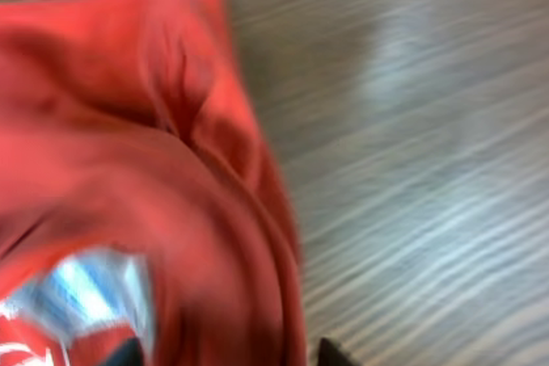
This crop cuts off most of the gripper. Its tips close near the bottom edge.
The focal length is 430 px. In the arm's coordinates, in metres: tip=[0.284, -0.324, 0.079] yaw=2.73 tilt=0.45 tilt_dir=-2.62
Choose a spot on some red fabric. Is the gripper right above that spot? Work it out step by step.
Red fabric: pixel (36, 127)
Where the gripper would land: (176, 273)
Error right in the image ≈ -0.051 m
Error up in the image ≈ 0.056 m
Image right, in the arm's axes = (cos(yaw), sin(yaw)) = (cos(2.73), sin(2.73)) = (-0.916, 0.400)
Image up, in the arm's axes = (-sin(yaw), cos(yaw)) = (-0.400, -0.916)
Move = error right * image right + error up * image up = -0.051 * (-0.916, 0.400) + 0.056 * (-0.400, -0.916) = (0.024, -0.072) m
New position = tip + move = (0.284, -0.324) + (0.024, -0.072) = (0.308, -0.396) m
Distance to move = sqrt(0.024^2 + (-0.072)^2) = 0.076 m
Lined up (within 0.02 m)? 0.076 >= 0.02, so no
